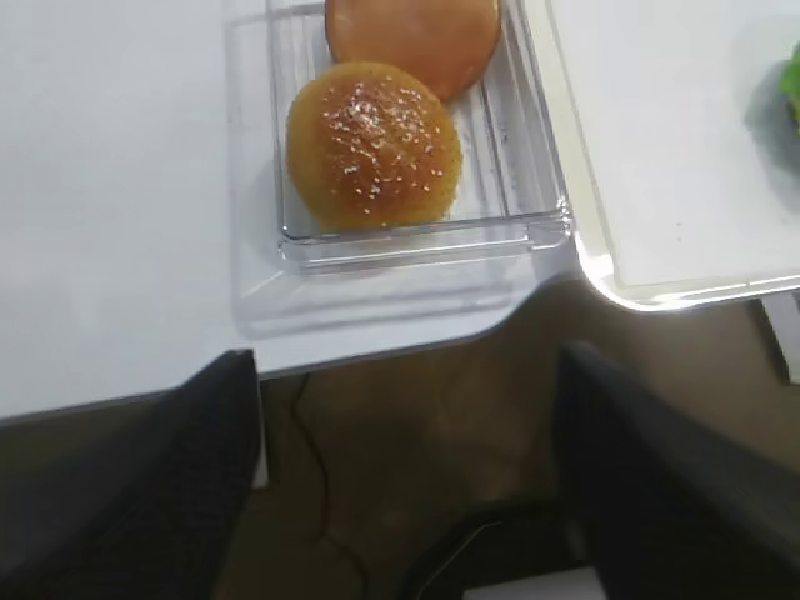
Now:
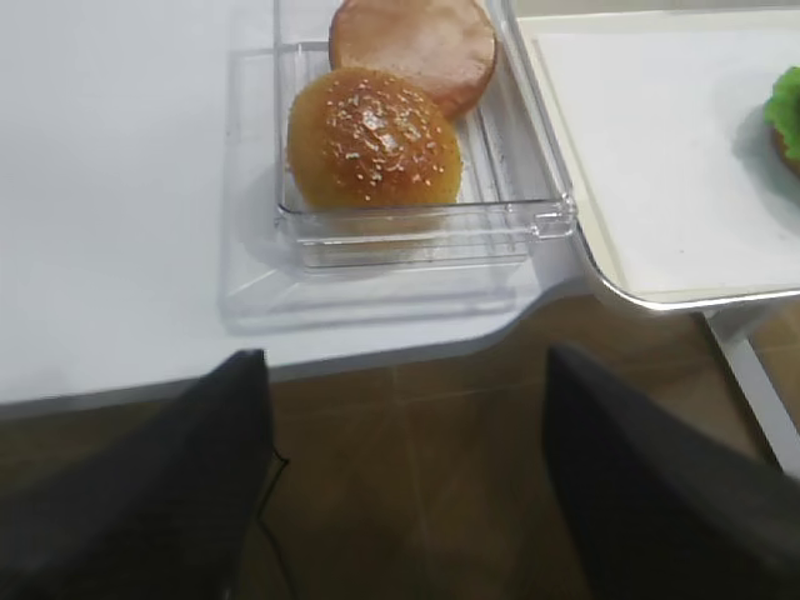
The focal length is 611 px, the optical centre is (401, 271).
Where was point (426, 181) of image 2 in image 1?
[425, 187]
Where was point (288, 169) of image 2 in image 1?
[288, 177]
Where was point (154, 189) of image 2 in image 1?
[161, 186]
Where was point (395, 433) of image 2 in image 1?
hidden
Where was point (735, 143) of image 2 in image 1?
[748, 109]
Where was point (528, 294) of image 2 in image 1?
[524, 288]
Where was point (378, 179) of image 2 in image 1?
[376, 192]
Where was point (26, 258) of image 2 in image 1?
[50, 264]
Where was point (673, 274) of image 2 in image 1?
[668, 263]
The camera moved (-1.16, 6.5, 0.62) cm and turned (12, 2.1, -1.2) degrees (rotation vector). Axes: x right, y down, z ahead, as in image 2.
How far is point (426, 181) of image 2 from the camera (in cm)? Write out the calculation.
In image 1: (425, 187)
Lens distortion: small
With the camera's turn undone = (425, 187) rotated by (-12, -2.1, 1.2) degrees = (403, 316)
Parallax in y = 316 − 181 = 135 px
Pixels from centre = 316 − 271 = 45 px
Depth = (focal length × move down − pixels from centre × move ahead) ÷ parallax = (611 × 6.5 − 45 × 0.62) ÷ 135 = (3971.5 − 27.9) ÷ 135 = 3943.6 ÷ 135 = 29.2 cm
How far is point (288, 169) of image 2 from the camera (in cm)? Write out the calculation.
In image 1: (288, 177)
Lens distortion: small
With the camera's turn undone = (288, 177) rotated by (-12, -2.1, 1.2) degrees = (267, 303)
Parallax in y = 303 − 169 = 134 px
Pixels from centre = 303 − 271 = 32 px
Depth = (focal length × move down − pixels from centre × move ahead) ÷ parallax = (611 × 6.5 − 32 × 0.62) ÷ 134 = (3971.5 − 19.84) ÷ 134 = 3951.66 ÷ 134 = 29.5 cm
